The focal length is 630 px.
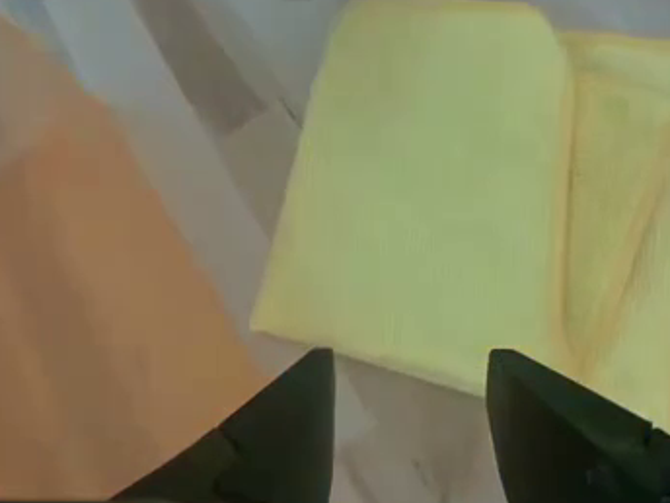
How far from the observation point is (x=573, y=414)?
0.253 ft

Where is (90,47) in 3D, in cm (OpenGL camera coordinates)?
(-12.8, 10.6, -33.4)

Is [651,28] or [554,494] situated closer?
[554,494]

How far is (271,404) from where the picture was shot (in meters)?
0.081

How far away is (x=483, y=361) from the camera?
23.7 centimetres

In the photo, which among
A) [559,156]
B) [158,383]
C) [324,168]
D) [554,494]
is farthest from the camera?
[158,383]

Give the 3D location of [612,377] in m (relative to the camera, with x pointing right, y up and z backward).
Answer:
(0.103, -0.047, -0.230)

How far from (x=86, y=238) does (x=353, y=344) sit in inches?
5.85

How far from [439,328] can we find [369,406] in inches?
1.76

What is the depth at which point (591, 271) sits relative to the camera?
9.29 inches

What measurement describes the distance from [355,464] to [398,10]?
187 mm

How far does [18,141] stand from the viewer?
0.337m

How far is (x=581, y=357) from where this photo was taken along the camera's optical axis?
23.3 centimetres

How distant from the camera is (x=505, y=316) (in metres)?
0.241

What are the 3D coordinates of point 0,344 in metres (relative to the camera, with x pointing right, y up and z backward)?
(-0.166, -0.046, -0.317)

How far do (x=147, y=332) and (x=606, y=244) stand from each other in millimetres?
203

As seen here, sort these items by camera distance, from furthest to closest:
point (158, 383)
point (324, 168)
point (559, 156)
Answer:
point (158, 383) → point (324, 168) → point (559, 156)

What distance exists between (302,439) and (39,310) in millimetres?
280

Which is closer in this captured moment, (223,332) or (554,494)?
(554,494)

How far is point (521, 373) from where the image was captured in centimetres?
9.2

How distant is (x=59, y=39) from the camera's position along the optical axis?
13.43 inches

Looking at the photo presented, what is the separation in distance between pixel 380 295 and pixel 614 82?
4.83 inches
